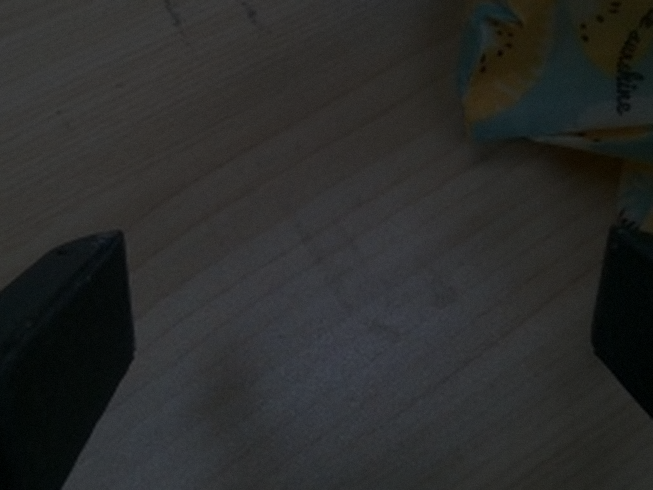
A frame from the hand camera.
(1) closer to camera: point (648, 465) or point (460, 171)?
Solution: point (648, 465)
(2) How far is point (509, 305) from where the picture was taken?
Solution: 130 mm
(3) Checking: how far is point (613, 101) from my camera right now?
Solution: 122 mm
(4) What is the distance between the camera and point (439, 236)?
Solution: 138 mm
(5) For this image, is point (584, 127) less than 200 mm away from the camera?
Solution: yes
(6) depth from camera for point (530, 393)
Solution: 123 mm
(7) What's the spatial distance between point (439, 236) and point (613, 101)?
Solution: 48 mm
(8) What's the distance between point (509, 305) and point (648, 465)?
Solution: 41 mm
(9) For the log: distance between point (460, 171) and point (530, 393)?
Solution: 55 mm
